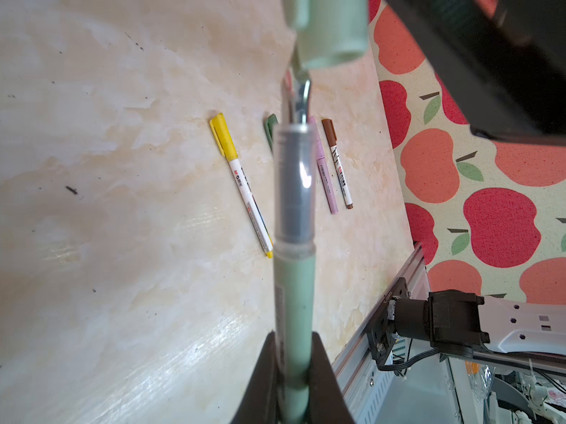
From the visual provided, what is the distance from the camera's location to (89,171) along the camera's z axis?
15.7 cm

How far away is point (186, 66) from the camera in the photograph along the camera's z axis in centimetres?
21.7

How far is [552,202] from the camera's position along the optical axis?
0.493 meters

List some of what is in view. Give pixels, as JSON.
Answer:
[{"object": "pale green pen", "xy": [293, 294]}]

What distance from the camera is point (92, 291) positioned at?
15.1 centimetres

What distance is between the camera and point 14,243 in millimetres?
131

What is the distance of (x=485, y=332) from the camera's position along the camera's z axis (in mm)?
325

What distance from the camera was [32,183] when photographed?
0.453 ft

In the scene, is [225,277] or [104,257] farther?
[225,277]

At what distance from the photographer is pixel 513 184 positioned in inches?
20.73

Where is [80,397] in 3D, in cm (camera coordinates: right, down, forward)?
(-11.4, 9.8, 14.1)

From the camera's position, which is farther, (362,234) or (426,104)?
(426,104)

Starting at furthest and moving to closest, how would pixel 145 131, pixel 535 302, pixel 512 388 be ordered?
pixel 512 388
pixel 535 302
pixel 145 131

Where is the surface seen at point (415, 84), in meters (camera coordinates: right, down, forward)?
(0.353, -0.317, 0.613)

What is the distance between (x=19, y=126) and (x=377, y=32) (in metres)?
0.784

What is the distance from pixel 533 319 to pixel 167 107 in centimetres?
47.9

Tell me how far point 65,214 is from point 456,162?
2.402ft

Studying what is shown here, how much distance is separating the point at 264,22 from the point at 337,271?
1.088ft
